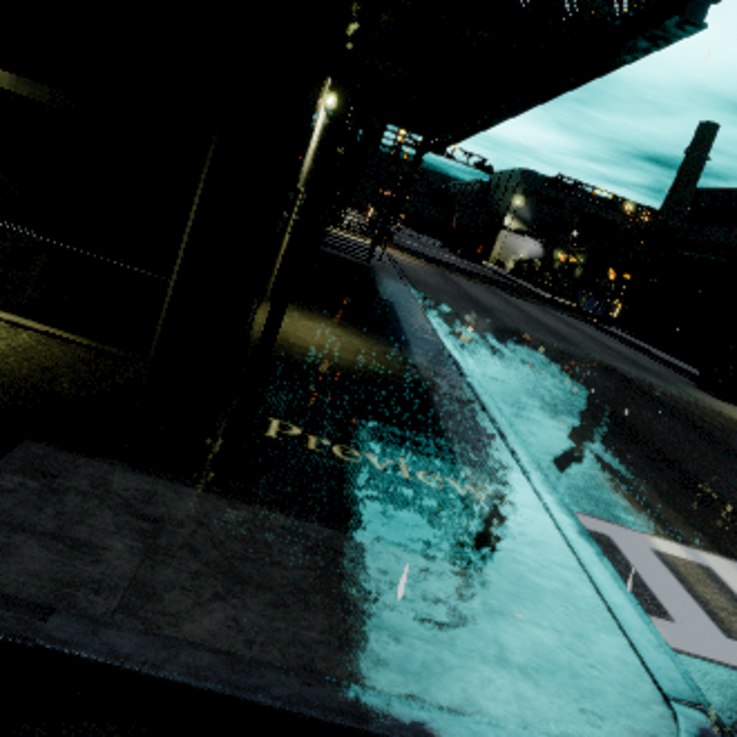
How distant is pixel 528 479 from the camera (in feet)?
29.5

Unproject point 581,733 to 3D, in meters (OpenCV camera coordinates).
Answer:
(1.32, 2.25, 4.41)

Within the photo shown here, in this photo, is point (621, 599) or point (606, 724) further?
point (621, 599)

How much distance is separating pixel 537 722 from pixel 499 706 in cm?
24

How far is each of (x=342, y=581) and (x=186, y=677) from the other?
1.63 metres

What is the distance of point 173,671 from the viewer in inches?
148

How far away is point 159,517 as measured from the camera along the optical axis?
522 cm

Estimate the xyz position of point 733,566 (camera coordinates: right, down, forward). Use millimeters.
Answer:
(4841, 2615, 9333)

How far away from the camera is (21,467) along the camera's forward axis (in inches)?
206

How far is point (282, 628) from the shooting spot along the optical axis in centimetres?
444

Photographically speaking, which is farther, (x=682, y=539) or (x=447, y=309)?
(x=447, y=309)

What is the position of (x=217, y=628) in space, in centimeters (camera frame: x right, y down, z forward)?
(-87, 152, 424)

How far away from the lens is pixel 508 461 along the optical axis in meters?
9.51

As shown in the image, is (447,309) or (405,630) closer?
(405,630)

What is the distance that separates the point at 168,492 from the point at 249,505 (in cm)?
64

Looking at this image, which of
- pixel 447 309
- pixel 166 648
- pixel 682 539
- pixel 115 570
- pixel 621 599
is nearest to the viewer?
pixel 166 648

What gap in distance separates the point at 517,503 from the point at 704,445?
1170cm

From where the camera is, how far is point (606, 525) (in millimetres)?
9170

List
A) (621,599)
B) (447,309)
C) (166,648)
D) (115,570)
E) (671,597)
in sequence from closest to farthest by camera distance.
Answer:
(166,648) → (115,570) → (621,599) → (671,597) → (447,309)

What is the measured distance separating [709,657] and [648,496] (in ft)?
16.0

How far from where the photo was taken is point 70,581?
13.8ft

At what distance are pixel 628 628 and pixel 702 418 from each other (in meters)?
18.4

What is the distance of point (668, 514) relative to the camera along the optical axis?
1062 centimetres
